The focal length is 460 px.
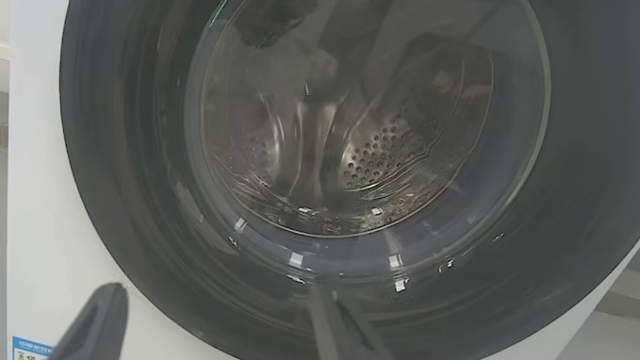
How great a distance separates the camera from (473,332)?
17.09 inches

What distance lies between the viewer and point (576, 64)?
36.9cm

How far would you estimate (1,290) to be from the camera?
0.641m

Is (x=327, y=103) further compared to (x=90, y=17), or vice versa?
(x=327, y=103)

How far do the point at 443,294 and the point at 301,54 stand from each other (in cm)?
24.4

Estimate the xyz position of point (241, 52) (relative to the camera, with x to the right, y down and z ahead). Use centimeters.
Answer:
(-6.5, -10.4, 38.4)

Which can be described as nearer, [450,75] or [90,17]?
[90,17]

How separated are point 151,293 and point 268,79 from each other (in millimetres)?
218

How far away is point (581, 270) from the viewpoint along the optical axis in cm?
41.2

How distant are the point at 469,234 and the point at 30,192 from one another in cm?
39.5

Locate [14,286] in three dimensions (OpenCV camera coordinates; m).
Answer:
(-0.306, 0.108, 0.419)

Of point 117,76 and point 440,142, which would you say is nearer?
point 117,76

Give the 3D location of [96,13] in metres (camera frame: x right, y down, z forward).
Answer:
(-0.158, -0.120, 0.317)

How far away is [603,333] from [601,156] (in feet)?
3.542

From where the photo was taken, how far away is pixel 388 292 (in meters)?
0.448

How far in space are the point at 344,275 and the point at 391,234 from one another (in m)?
0.061

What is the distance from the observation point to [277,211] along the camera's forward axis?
45.9cm

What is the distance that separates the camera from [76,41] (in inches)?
12.73

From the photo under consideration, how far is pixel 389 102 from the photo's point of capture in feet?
1.414

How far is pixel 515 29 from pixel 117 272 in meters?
0.389

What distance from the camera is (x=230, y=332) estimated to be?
0.427 meters
